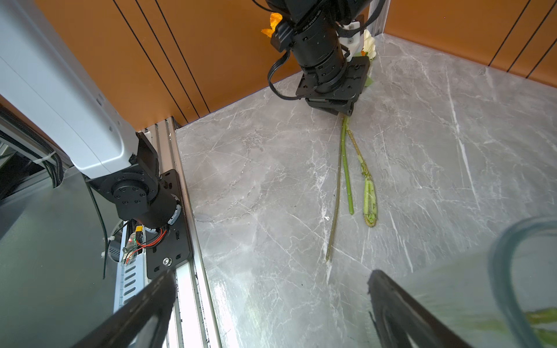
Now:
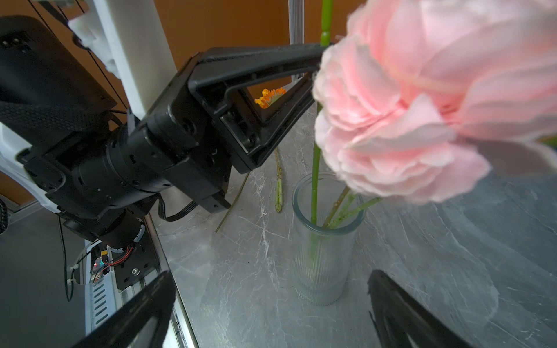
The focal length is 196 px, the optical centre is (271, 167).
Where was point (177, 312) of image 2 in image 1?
[209, 329]
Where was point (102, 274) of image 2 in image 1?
[135, 254]
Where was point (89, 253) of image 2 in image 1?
[125, 225]
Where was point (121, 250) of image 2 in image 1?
[154, 231]
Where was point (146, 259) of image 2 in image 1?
[179, 248]
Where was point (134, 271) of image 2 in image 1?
[165, 260]
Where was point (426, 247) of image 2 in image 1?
out of view
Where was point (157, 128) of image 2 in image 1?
moved
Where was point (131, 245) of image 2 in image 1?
[165, 227]
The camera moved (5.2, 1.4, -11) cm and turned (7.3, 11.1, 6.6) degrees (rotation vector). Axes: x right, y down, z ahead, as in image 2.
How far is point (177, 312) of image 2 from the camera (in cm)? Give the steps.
Match in image 1: (209, 329)
Lens distortion: small, but non-square pixels can throw off triangulation
Estimated depth ≈ 31.4 cm
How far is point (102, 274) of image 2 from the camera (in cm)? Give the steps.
Match in image 1: (135, 254)
Lens distortion: small, but non-square pixels can throw off triangulation
Estimated depth ≈ 36.7 cm
